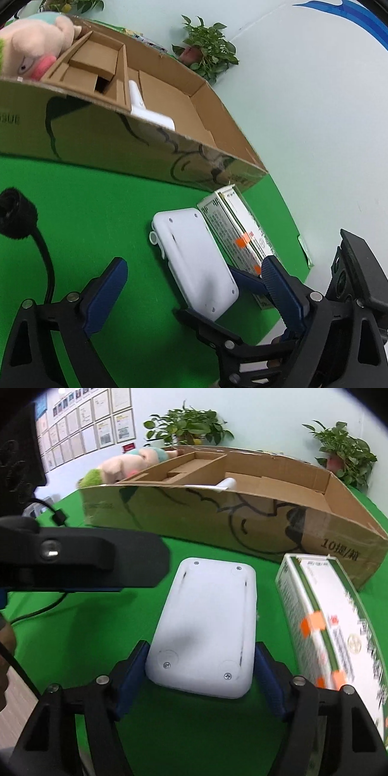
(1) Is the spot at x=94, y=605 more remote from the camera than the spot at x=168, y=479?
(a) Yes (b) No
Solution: (b)
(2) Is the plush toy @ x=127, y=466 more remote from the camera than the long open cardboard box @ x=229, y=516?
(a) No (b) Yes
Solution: (b)
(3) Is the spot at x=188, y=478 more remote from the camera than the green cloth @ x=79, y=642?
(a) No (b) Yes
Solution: (b)
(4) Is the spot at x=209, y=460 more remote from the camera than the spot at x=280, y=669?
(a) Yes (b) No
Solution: (a)
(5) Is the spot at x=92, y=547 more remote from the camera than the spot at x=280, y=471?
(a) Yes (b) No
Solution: (b)
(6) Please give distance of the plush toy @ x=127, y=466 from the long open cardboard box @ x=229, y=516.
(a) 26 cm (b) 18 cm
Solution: (b)
